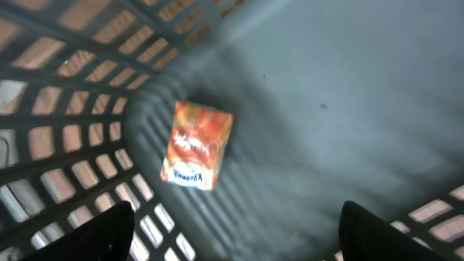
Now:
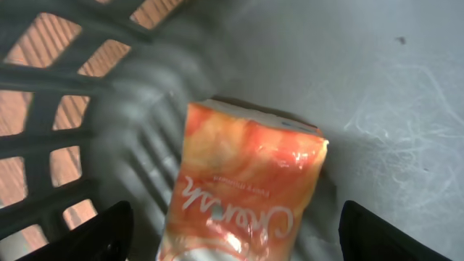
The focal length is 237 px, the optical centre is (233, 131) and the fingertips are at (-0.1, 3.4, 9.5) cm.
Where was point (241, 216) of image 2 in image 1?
[198, 146]
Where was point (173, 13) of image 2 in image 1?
[168, 60]
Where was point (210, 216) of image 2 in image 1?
[185, 147]
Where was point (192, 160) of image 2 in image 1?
[177, 123]
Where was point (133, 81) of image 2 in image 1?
[148, 91]
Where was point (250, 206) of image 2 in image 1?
[201, 141]
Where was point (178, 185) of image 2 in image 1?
[172, 134]
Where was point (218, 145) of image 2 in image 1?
[188, 117]
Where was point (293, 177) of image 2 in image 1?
[218, 128]
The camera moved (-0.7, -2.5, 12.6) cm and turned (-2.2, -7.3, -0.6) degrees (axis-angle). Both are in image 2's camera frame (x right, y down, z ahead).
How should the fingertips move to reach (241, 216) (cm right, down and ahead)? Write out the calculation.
In image 1: (198, 146)
Lens distortion: small
With the camera's turn undone = (198, 146) rotated by (2.2, 7.3, 0.6) degrees = (228, 137)
Parallax in y = 137 - 216 = -79 px
Pixels from centre = 137 - 131 = 6 px
Depth = (focal length * move down - pixels from centre * move ahead) / parallax = (237 * (-2.5) - 6 * 12.6) / (-79) = (-592.5 - 75.6) / (-79) = -668.1 / (-79) = 8.5 cm
Right of the camera = (x - centre x) * depth / focal length = (241 - 233) * 8.5 / 237 = 0.3 cm
Down from the camera = (y - centre y) * depth / focal length = (216 - 131) * 8.5 / 237 = 3.0 cm
Offset = (right, down, depth) - fingertips = (0.3, 3.0, 8.5) - (-0.1, 3.4, 9.5) = (0.4, -0.4, -1.0) cm
Between the fingers? yes
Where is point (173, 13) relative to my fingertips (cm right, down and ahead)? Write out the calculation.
In image 1: (168, 60)
Lens distortion: small
With the camera's turn undone = (168, 60) rotated by (2.2, 7.3, 0.6) degrees = (200, 51)
Parallax in y = 51 - 13 = 38 px
Pixels from centre = 51 - 131 = -80 px
Depth = (focal length * move down - pixels from centre * move ahead) / parallax = (237 * (-2.5) - (-80) * 12.6) / 38 = (-592.5 - (-1008)) / 38 = 415.5 / 38 = 10.9 cm
Right of the camera = (x - centre x) * depth / focal length = (173 - 233) * 10.9 / 237 = -2.8 cm
Down from the camera = (y - centre y) * depth / focal length = (13 - 131) * 10.9 / 237 = -5.4 cm
Offset = (right, down, depth) - fingertips = (-2.8, -5.4, 10.9) - (-0.1, 3.4, 9.5) = (-2.7, -8.8, 1.4) cm
Between the fingers? no
